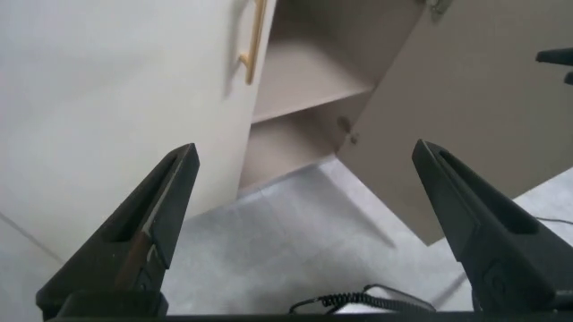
nearer the camera? the surface at (x=300, y=239) or the surface at (x=567, y=59)
The surface at (x=567, y=59)
How far off is the surface at (x=7, y=134) from whoever took this picture? Answer in cm.
31.4 centimeters
Next: the surface at (x=16, y=77) or the surface at (x=340, y=268), which is closer to the camera?
The surface at (x=16, y=77)
the surface at (x=120, y=168) further than 80 centimeters from cam
True or false?
False
Please report the distance between the lens and the surface at (x=7, y=303). Answer in cm.
42.7 centimeters
